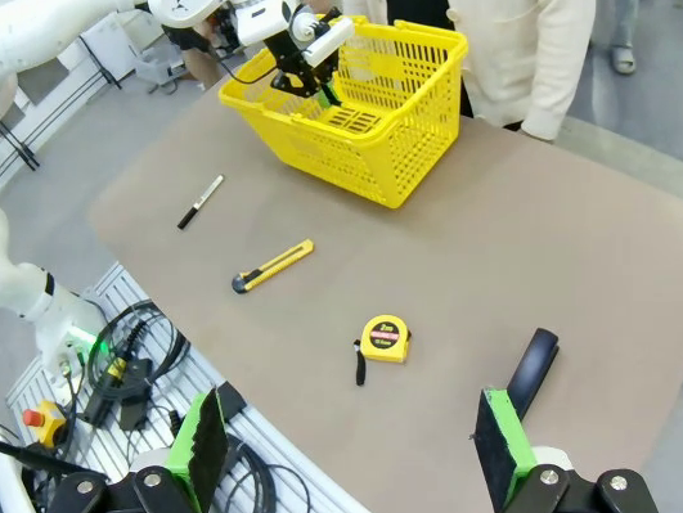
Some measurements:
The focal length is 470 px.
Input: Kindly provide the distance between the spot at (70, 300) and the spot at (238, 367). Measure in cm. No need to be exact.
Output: They're about 52 cm apart.
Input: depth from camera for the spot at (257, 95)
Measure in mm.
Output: The spot at (257, 95) sits about 784 mm away.
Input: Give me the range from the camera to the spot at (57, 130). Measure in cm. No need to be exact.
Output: Somewhere near 368 cm.
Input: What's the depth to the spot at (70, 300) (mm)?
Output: Estimated at 908 mm.
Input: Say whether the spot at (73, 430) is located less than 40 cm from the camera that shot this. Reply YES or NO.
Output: NO
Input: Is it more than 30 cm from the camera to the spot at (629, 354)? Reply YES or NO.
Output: YES
